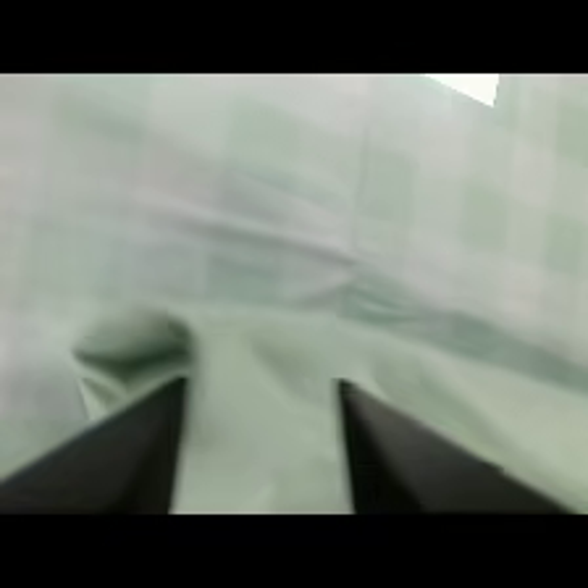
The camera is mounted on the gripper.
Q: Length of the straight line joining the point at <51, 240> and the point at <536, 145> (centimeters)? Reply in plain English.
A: I'd say 30.0 centimeters.
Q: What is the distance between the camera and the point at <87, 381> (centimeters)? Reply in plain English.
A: Depth: 26.0 centimeters.
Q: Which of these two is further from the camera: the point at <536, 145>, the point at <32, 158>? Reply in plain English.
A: The point at <536, 145> is farther.
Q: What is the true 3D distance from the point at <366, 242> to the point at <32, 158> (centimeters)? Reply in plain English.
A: Around 16.7 centimeters.
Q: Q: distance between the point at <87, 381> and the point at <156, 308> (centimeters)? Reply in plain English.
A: About 4.2 centimeters.
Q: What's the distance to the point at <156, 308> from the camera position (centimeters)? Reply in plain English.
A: Its depth is about 27.4 centimeters.
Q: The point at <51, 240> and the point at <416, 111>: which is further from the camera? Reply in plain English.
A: Looks like the point at <416, 111>.
